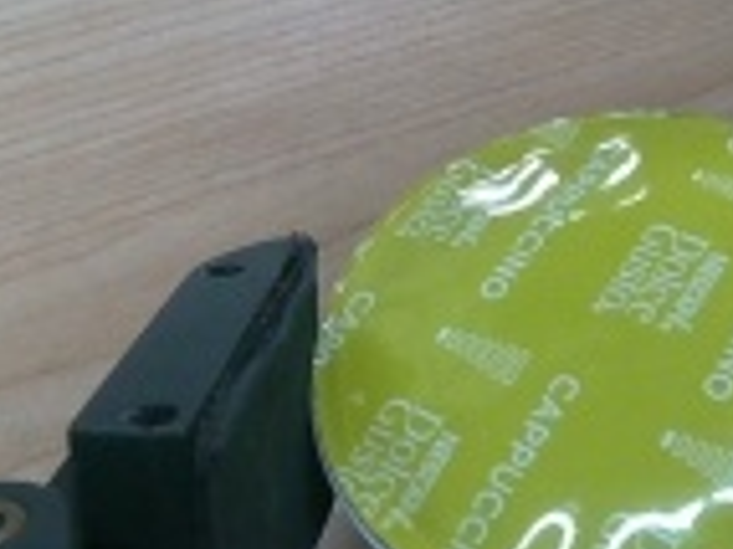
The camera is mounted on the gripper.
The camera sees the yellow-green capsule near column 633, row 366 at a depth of 8.5 cm.
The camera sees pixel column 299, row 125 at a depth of 15.6 cm.
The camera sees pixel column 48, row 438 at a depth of 13.4 cm.
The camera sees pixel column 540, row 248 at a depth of 9.3 cm.
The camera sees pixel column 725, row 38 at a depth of 15.9 cm.
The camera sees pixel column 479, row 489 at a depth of 8.3 cm.
